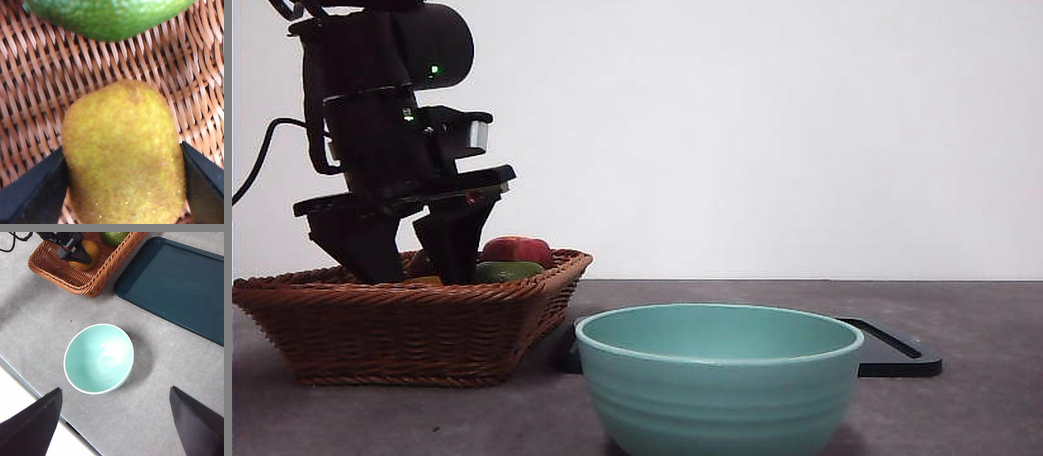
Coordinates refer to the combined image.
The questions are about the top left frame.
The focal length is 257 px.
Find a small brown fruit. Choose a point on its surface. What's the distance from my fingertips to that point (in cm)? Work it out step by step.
Where the fingertips would meet: at (128, 149), depth ≈ 12.3 cm
Small brown fruit: at (123, 150), depth ≈ 9.8 cm
Ahead = object depth − fingertip depth = 9.8 − 12.3 = -2.5 cm
Right of the fingertips ≈ -0.2 cm
Down from the fingertips ≈ -0.6 cm
Distance = √(ahead² + right² + down²) = √((-2.5)² + (-0.2)² + (-0.6)²) = 2.6 cm
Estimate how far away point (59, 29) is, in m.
0.140
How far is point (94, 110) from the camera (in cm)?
10.2
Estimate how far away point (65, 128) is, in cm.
10.5
